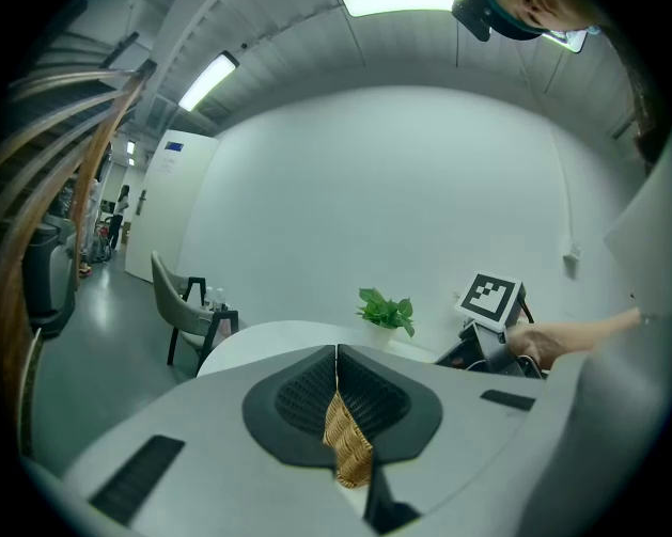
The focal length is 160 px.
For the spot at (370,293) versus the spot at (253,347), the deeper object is the spot at (370,293).
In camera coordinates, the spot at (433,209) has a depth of 60.6 centimetres.
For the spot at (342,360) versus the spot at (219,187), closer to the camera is the spot at (342,360).
